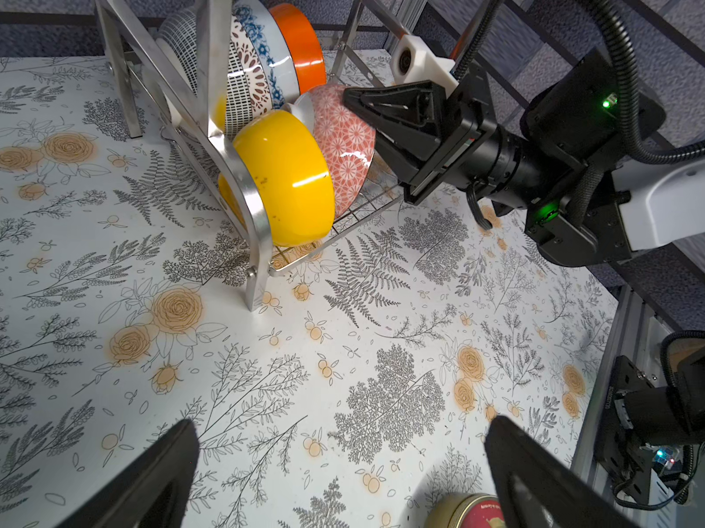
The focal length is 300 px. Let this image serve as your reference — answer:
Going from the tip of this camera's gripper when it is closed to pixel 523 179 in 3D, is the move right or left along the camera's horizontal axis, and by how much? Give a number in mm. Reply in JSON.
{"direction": "right", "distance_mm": 149}

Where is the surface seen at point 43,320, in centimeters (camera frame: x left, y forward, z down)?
(23.5, 21.4, 4.0)

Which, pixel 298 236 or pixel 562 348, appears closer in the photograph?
pixel 298 236

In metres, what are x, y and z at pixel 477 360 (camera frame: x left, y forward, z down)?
(-0.155, 0.379, 0.112)

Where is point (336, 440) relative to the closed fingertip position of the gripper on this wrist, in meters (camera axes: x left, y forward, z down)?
(0.010, 0.170, 0.097)

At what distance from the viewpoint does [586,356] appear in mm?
474

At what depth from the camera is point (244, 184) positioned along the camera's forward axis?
18.3 cm

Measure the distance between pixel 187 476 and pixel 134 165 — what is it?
0.322 metres

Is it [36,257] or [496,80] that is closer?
[36,257]

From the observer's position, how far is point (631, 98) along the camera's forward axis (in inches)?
7.61

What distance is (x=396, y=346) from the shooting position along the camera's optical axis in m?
0.338

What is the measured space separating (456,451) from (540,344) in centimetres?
22.2

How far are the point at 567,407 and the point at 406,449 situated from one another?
0.853 ft

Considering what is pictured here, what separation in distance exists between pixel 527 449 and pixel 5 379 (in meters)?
0.305

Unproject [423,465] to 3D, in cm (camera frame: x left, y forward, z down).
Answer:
(-6.7, 28.8, 18.0)

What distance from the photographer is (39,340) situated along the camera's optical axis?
8.20 inches

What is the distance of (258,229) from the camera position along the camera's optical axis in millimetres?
193

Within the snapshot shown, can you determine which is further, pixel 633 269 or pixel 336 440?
pixel 633 269

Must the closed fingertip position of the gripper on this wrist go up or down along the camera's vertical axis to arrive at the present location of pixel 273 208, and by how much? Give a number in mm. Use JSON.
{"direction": "up", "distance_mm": 89}

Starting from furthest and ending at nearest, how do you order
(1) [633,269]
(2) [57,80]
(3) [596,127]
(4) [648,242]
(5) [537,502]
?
(1) [633,269], (2) [57,80], (4) [648,242], (3) [596,127], (5) [537,502]

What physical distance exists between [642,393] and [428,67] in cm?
48.7

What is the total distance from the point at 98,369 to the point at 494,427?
26.7cm

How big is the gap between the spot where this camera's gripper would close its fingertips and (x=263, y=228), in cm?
13.5

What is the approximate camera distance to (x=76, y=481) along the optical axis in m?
0.186

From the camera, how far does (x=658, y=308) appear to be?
642 millimetres

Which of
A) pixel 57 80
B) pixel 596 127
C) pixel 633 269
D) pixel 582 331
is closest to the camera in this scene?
pixel 596 127

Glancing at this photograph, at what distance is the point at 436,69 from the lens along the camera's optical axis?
0.271 metres
